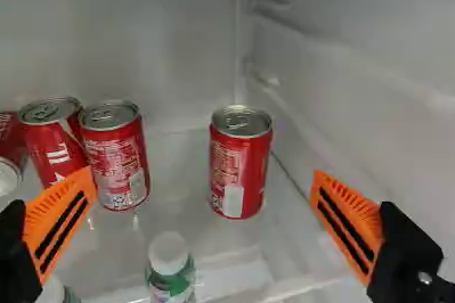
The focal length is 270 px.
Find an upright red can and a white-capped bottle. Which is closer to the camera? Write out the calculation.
Upright red can: pixel (242, 163), depth ≈ 24.0 cm
White-capped bottle: pixel (171, 277), depth ≈ 27.4 cm
Depths: 24.0 < 27.4
Answer: upright red can
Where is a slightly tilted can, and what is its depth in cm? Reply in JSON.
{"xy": [54, 142], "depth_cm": 25.1}
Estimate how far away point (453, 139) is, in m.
0.15
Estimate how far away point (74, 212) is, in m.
0.15
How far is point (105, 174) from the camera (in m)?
0.26
